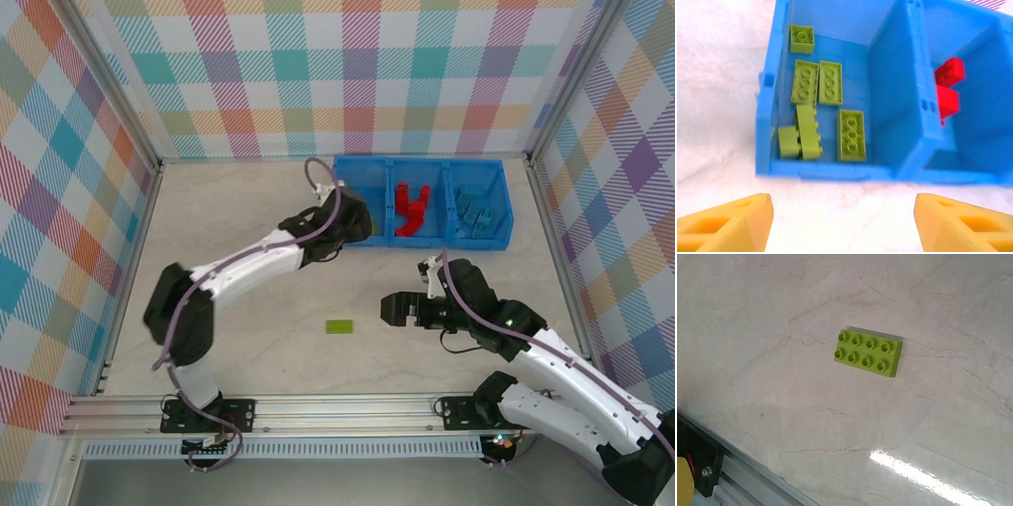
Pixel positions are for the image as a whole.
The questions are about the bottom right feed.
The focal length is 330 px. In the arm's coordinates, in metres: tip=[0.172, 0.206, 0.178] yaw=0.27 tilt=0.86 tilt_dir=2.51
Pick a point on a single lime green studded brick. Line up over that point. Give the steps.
Single lime green studded brick: pixel (867, 352)
Going straight down, the gripper lands at: (994, 433)
Offset right in the image ≈ -0.098 m
Offset up in the image ≈ 0.067 m
Image right, in the arm's axes = (cos(yaw), sin(yaw)) = (cos(0.27), sin(0.27)) = (0.964, 0.267)
Image up, in the arm's axes = (-sin(yaw), cos(yaw)) = (-0.267, 0.964)
Move = offset right × image right + offset up × image up = -0.098 × (0.964, 0.267) + 0.067 × (-0.267, 0.964) = (-0.112, 0.038) m
Target = tip + move = (0.172, 0.206) + (-0.112, 0.038) = (0.060, 0.244) m
Distance to move = √((-0.112)² + 0.038²) = 0.118 m
Lined up before the move (within 0.02 m)? 0.118 ≥ 0.02, so no
